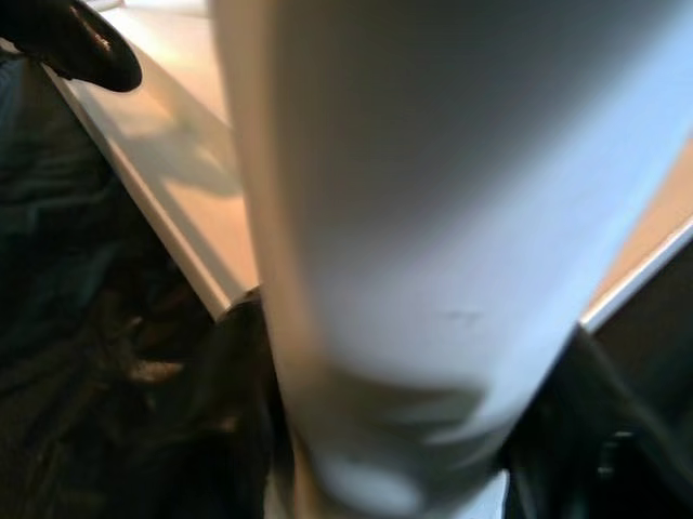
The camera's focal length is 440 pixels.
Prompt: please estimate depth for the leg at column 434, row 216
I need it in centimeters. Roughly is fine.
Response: 5

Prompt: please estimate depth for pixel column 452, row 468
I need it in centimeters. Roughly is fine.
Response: 6

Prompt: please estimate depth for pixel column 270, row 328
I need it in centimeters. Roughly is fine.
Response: 6

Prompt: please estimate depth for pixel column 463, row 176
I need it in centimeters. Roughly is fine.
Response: 5

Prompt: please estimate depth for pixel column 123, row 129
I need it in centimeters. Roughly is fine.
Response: 25

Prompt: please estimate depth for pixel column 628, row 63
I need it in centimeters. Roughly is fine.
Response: 5

